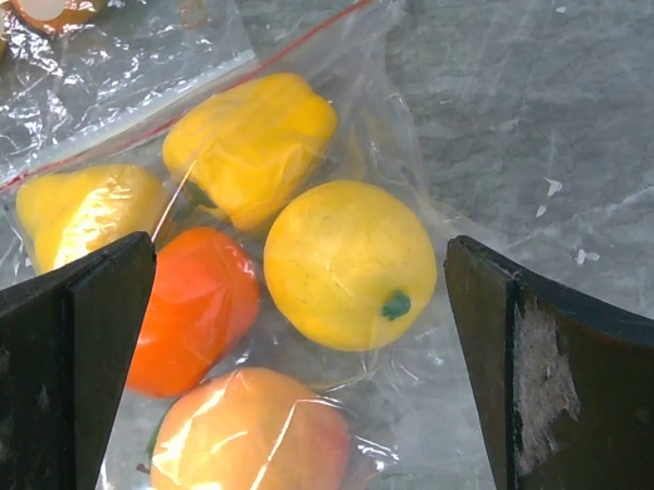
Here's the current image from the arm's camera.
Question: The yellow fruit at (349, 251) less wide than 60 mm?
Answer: No

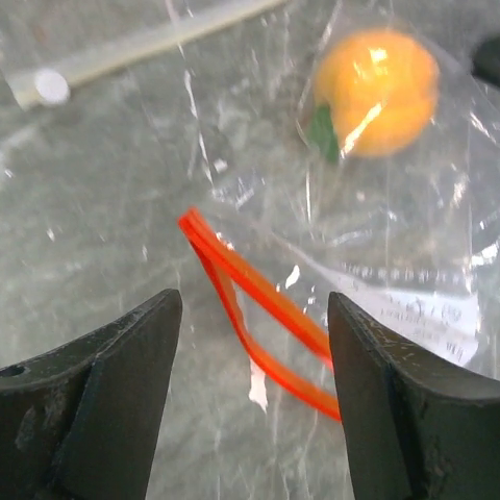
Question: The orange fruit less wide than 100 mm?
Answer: Yes

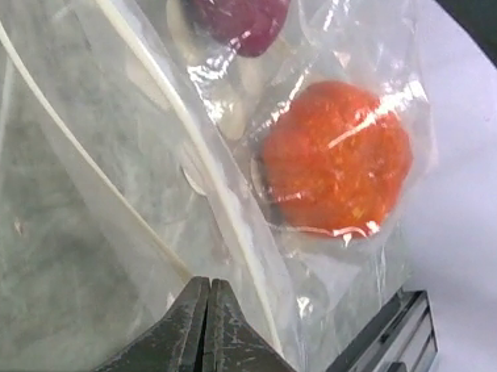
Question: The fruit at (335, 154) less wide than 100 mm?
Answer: Yes

